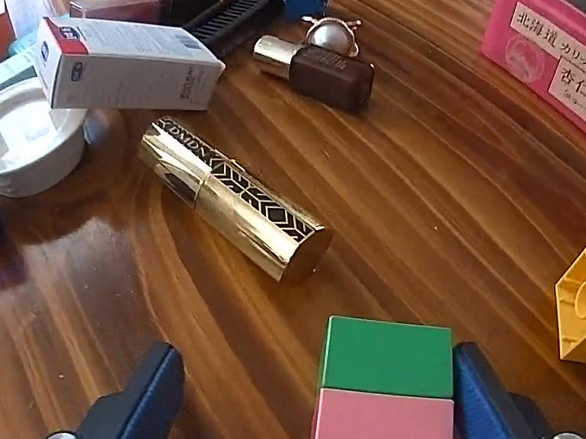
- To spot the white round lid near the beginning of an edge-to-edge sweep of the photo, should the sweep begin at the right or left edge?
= left
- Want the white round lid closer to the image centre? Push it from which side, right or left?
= left
